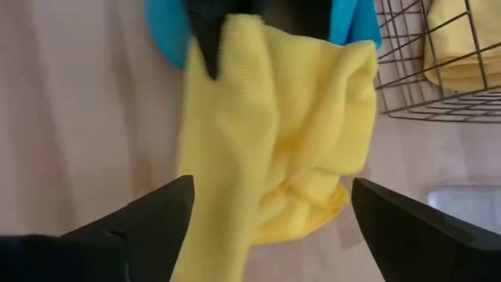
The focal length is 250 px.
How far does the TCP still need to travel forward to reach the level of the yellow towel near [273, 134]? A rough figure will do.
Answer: Approximately 0.03 meters.
